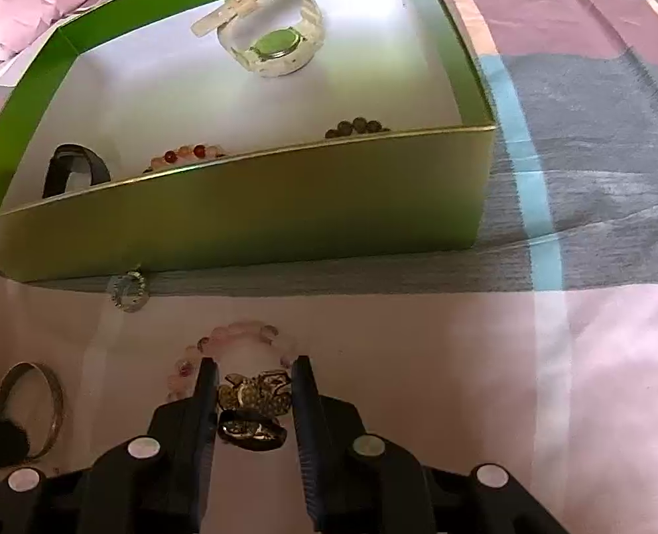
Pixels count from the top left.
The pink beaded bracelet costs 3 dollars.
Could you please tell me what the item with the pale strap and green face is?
It appears to be a wristwatch.
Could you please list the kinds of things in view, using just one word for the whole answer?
Jewelry
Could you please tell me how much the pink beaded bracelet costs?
3 dollars
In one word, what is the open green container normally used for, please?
Storage
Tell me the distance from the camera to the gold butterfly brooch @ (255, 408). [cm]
12 cm
